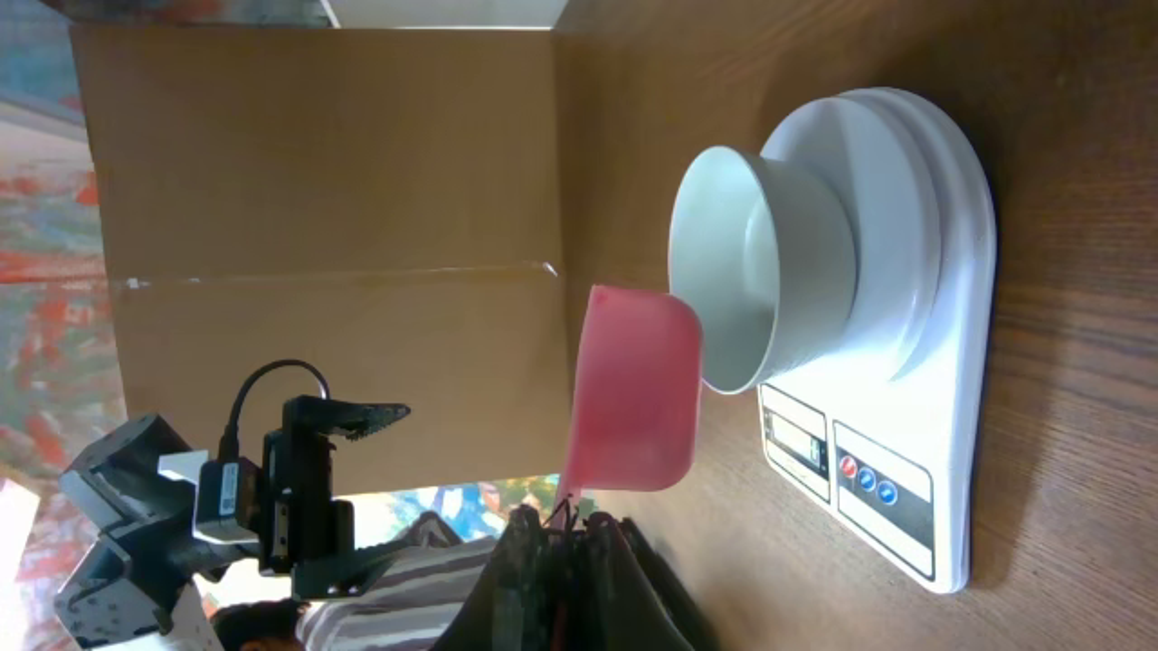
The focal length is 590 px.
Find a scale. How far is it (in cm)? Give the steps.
Pixel: (871, 413)
Edge pixels: (873, 547), (880, 90)
Size in pixels = √((880 − 873)² + (547 − 90)²) = 457 px
Real size ≈ 21.9 cm
Depth = focal length × real size / size in pixels = 590 × 21.9 / 457 = 28.3 cm
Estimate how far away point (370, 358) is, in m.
1.037
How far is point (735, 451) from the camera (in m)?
0.471
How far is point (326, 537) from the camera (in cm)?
42.7
